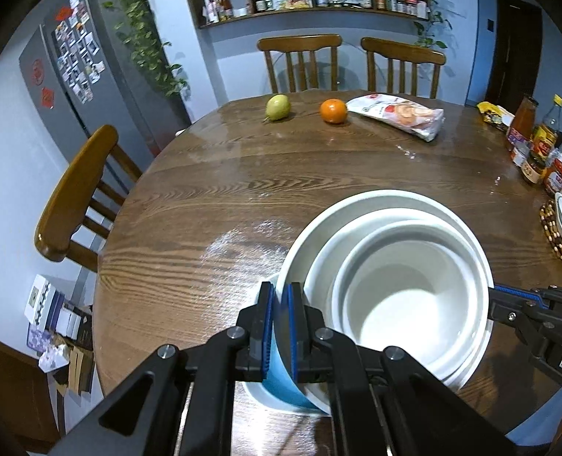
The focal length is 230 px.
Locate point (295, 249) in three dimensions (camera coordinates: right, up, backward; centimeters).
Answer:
(0.8, -1.2, -12.3)

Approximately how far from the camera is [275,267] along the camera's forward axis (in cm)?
26.6

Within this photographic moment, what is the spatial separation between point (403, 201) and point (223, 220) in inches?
10.05

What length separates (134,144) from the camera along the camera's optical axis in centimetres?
97.4

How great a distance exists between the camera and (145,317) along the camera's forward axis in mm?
246

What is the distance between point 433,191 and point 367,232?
0.899 feet

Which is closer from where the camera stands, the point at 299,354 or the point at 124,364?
the point at 299,354

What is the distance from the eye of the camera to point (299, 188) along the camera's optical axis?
0.339 metres

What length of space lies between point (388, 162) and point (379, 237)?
0.296m

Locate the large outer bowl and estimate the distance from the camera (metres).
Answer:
[297, 249], 0.123 metres

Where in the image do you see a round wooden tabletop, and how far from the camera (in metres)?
(219,183), 0.377 metres

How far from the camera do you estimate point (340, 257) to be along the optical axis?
0.117 meters

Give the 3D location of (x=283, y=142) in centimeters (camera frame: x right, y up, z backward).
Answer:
(0.4, 16.8, -42.3)

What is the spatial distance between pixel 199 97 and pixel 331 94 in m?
1.017

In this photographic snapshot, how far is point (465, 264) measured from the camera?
4.04 inches

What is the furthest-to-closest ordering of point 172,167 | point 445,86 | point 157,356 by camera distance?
point 445,86 > point 172,167 > point 157,356

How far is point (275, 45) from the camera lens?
2.902 ft

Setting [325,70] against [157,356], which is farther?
[325,70]

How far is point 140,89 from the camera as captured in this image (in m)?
0.843
